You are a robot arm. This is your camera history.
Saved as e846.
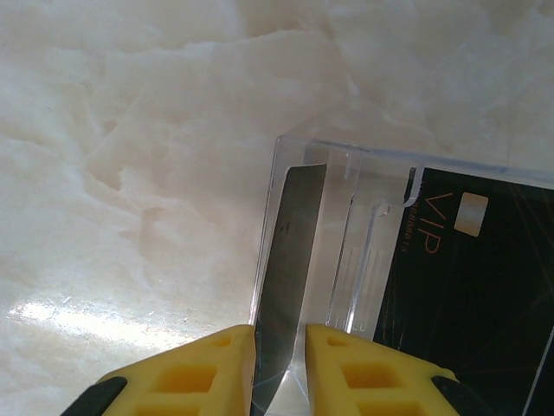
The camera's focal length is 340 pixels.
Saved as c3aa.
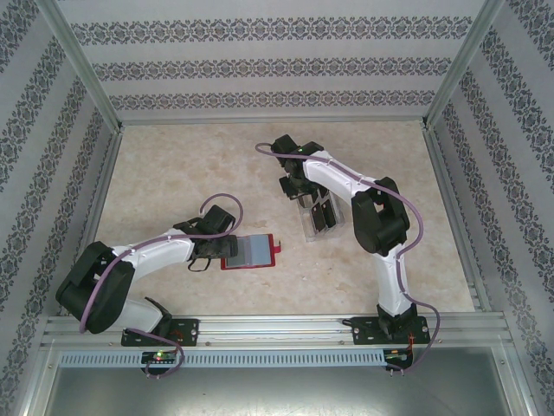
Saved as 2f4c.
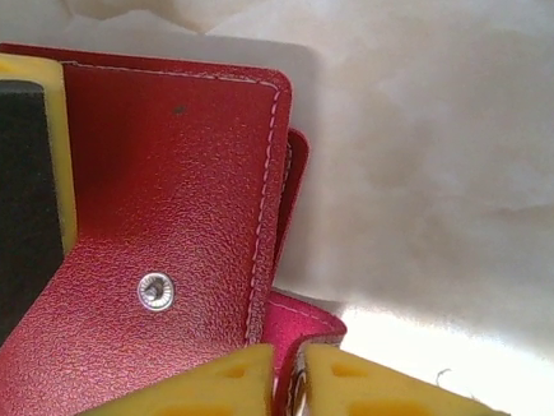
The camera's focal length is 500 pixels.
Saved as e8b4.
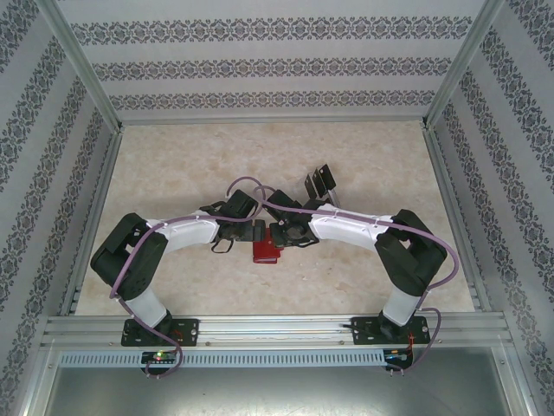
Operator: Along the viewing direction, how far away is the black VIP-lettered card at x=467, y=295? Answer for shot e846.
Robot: 0.090 meters
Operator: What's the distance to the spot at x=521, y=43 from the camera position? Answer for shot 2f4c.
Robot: 0.104 meters
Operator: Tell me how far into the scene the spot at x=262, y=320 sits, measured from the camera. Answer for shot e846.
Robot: 0.096 meters
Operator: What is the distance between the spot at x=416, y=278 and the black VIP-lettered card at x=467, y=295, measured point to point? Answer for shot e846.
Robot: 0.019 meters
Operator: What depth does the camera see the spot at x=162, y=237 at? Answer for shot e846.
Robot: 0.134 meters
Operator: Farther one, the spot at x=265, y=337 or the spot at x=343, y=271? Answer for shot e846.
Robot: The spot at x=343, y=271
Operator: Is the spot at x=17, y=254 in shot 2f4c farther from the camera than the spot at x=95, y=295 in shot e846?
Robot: No
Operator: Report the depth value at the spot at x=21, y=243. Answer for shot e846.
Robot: 0.128 meters
